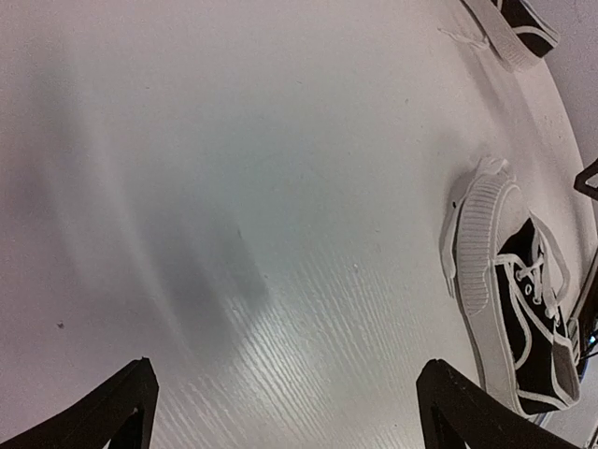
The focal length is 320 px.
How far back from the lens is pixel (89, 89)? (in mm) 145
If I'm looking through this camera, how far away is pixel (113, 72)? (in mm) 151
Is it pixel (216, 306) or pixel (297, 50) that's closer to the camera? pixel (216, 306)
